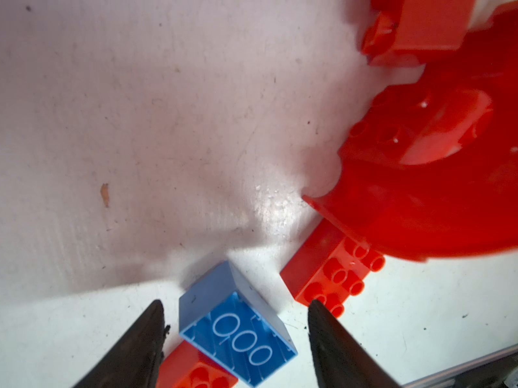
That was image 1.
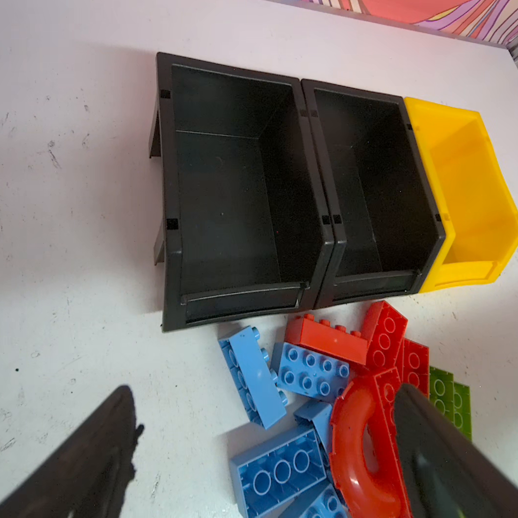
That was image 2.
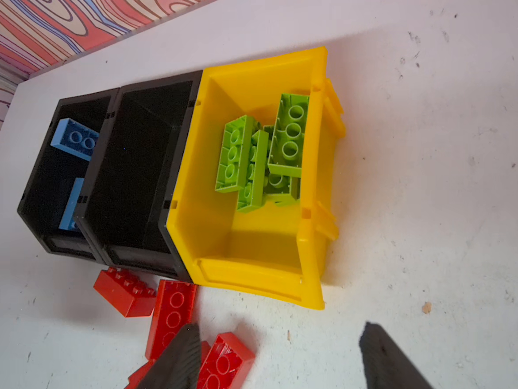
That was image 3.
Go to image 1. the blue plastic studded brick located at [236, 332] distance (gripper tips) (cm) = 1.0
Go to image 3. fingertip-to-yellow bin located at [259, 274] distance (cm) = 14.3
